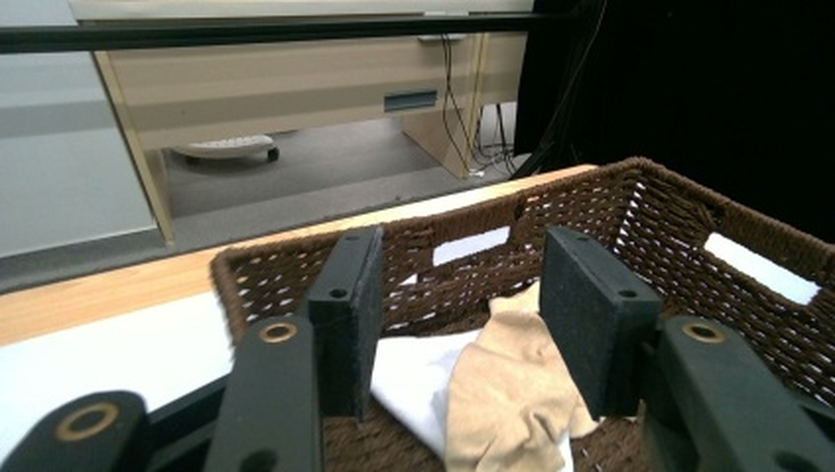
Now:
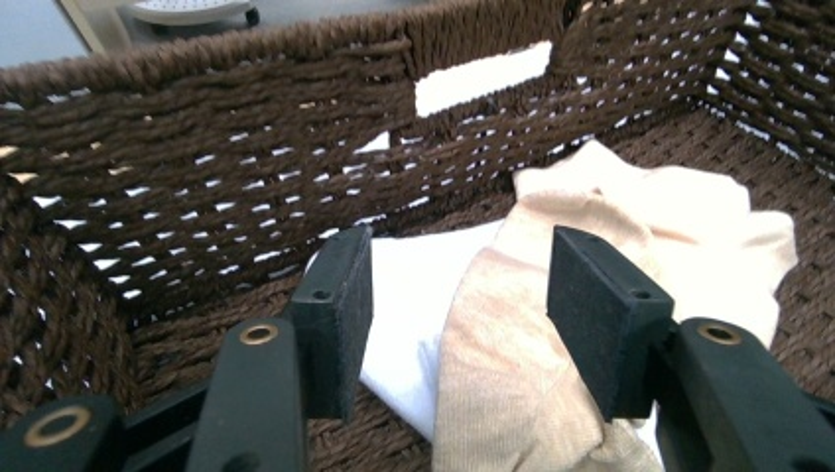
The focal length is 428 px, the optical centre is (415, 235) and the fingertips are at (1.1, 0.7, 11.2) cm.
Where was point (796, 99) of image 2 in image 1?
[660, 261]
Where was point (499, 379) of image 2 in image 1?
[478, 406]
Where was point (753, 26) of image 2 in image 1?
[631, 217]
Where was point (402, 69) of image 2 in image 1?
[428, 243]
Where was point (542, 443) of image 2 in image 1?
[499, 436]
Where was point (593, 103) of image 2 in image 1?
[537, 259]
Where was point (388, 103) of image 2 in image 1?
[419, 259]
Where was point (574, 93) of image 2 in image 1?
[524, 253]
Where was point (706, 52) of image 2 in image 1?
[607, 228]
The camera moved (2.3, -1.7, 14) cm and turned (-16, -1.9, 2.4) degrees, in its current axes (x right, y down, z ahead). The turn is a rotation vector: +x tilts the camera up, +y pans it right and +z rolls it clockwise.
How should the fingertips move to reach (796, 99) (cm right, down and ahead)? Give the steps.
In image 1: (660, 261)
Lens distortion: small
Without the rotation = (660, 261) rotated by (16, 1.9, -2.4) degrees = (684, 128)
Disparity in x = 684 - 796 = -112 px
Pixels from centre = 684 - 415 = 269 px
Depth = (focal length * move right - pixels from centre * move ahead) / disparity = (428 * 2.3 - 269 * 14) / (-112) = (984.4 - 3766) / (-112) = -2781.6 / (-112) = 24.8 cm
Right of the camera: about 22.3 cm
Down from the camera: about -8.0 cm
Offset = (right, down, depth) - fingertips = (22.3, -8.0, 24.8) - (1.1, 0.7, 11.2) = (21.2, -8.7, 13.6) cm
Between the fingers? no
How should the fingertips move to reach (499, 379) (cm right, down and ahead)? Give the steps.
In image 1: (478, 406)
Lens distortion: small
Without the rotation = (478, 406) rotated by (16, 1.9, -2.4) degrees = (492, 276)
Disparity in y = 276 - 379 = -103 px
Pixels from centre = 276 - 235 = 41 px
Depth = (focal length * move down - pixels from centre * move ahead) / disparity = (428 * (-1.7) - 41 * 14) / (-103) = (-727.6 - 574) / (-103) = -1301.6 / (-103) = 12.6 cm
Right of the camera = (x - centre x) * depth / focal length = (499 - 415) * 12.6 / 428 = 2.5 cm
Down from the camera = (y - centre y) * depth / focal length = (379 - 235) * 12.6 / 428 = 4.2 cm
Offset = (right, down, depth) - fingertips = (2.5, 4.2, 12.6) - (1.1, 0.7, 11.2) = (1.4, 3.5, 1.4) cm
Between the fingers? no
